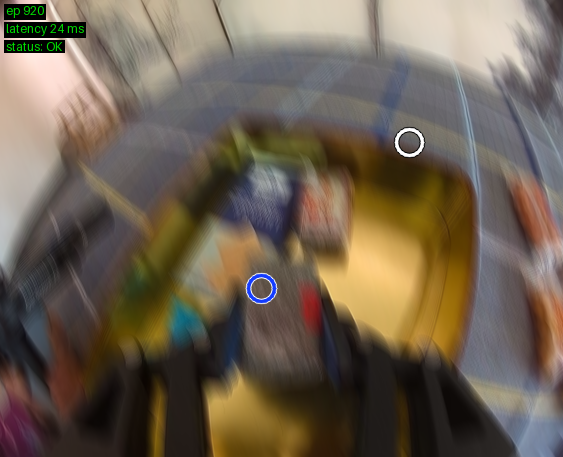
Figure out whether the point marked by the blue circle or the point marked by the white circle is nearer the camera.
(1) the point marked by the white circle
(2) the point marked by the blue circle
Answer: 2
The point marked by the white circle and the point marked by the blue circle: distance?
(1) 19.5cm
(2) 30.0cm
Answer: 1
